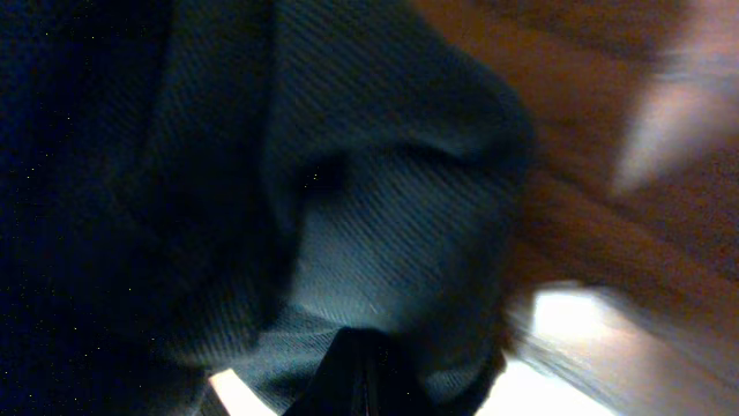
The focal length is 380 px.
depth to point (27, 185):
8.7 cm
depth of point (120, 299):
9.4 cm
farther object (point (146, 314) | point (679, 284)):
Point (146, 314)
